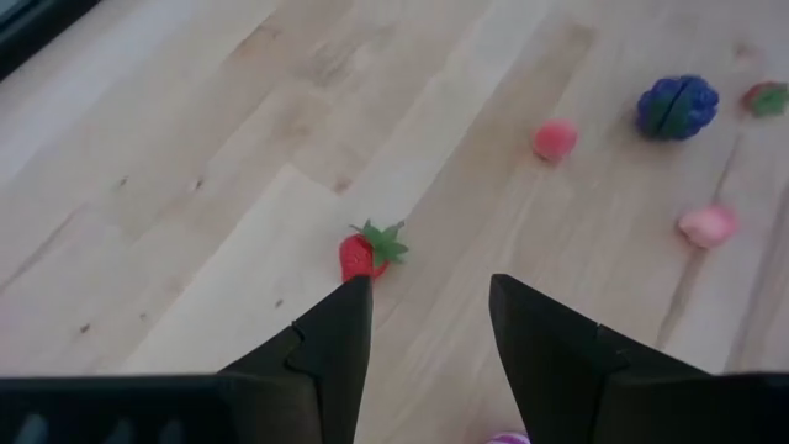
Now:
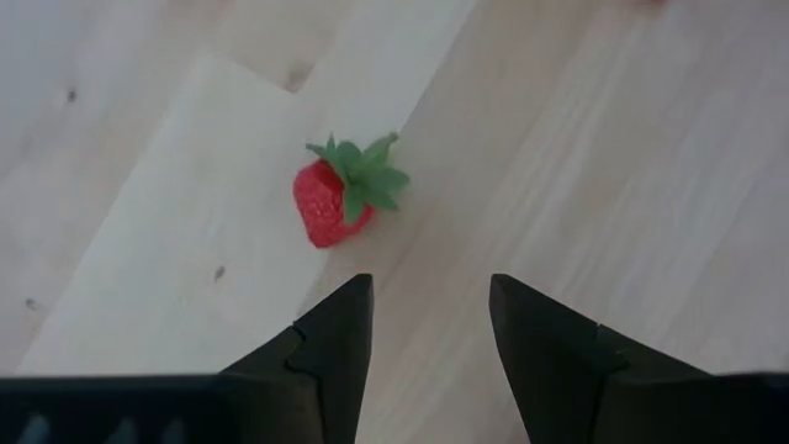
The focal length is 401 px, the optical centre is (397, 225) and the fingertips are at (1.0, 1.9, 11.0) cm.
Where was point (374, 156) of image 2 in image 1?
[388, 234]
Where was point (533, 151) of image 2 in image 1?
[485, 237]
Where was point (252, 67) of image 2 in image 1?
[315, 177]
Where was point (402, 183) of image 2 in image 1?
[404, 251]
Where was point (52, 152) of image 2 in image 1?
[178, 218]
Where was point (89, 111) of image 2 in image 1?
[207, 195]
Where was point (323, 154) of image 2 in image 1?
[361, 230]
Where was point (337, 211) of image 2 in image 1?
[369, 262]
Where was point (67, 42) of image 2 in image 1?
[202, 153]
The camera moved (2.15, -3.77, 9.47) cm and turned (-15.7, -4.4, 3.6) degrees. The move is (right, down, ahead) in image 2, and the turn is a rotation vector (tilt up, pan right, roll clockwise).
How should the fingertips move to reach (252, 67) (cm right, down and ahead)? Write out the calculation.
Same point in image 1: (315, 177)
Lens distortion: small
Corrected for the turn = (315, 177) rotated by (15.7, 4.4, -3.6) degrees = (335, 65)
Parallax in x = 335 - 252 = 83 px
Pixels from centre = 335 - 397 = -62 px
Depth = (focal length × move right - pixels from centre × move ahead) / parallax = (401 × 2.15 - (-62) × 9.47) / 83 = (862.15 - (-587.14)) / 83 = 1449.29 / 83 = 17.5 cm
Right of the camera = (x - centre x) × depth / focal length = (252 - 397) × 17.5 / 401 = -6.3 cm
Down from the camera = (y - centre y) × depth / focal length = (67 - 225) × 17.5 / 401 = -6.9 cm
From the fingertips = (right, down, depth) - fingertips = (-6.3, -6.9, 17.5) - (1.0, 1.9, 11.0) = (-7.3, -8.8, 6.5) cm
Between the fingers? no
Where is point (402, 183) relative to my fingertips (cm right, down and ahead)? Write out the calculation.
Same point in image 1: (404, 251)
Lens distortion: small
Corrected for the turn = (404, 251) rotated by (15.7, 4.4, -3.6) degrees = (434, 138)
Parallax in y = 138 - 183 = -45 px
Pixels from centre = 138 - 225 = -87 px
Depth = (focal length × move down - pixels from centre × move ahead) / parallax = (401 × (-3.77) - (-87) × 9.47) / (-45) = (-1511.77 - (-823.89)) / (-45) = -687.88 / (-45) = 15.3 cm
Right of the camera = (x - centre x) × depth / focal length = (402 - 397) × 15.3 / 401 = 0.2 cm
Down from the camera = (y - centre y) × depth / focal length = (183 - 225) × 15.3 / 401 = -1.6 cm
From the fingertips = (right, down, depth) - fingertips = (0.2, -1.6, 15.3) - (1.0, 1.9, 11.0) = (-0.8, -3.5, 4.3) cm
Between the fingers? no
